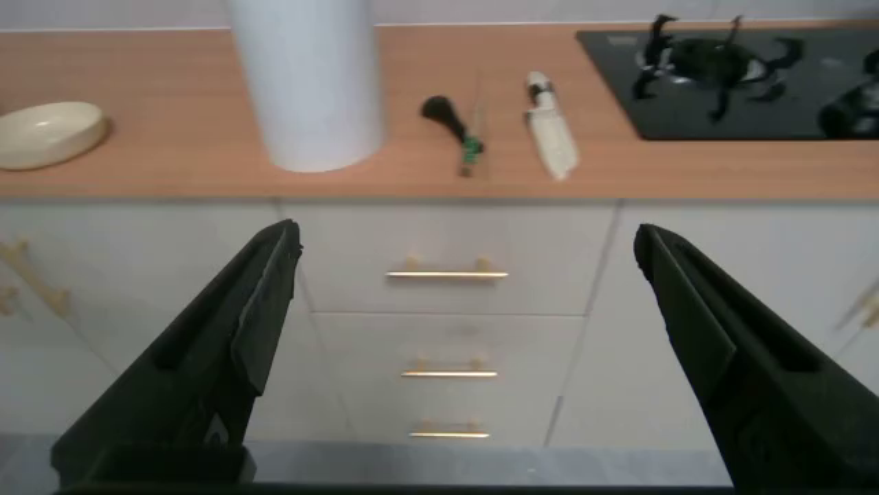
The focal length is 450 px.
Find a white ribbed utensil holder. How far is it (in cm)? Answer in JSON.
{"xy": [308, 79], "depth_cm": 41.7}
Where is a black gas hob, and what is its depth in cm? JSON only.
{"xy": [742, 69], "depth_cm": 62.7}
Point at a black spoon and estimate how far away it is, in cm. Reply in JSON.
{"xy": [445, 114], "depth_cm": 54.5}
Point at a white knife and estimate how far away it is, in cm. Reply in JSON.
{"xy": [550, 125], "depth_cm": 53.0}
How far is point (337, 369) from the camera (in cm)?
73.9
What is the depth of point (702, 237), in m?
0.52
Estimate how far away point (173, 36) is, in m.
0.89
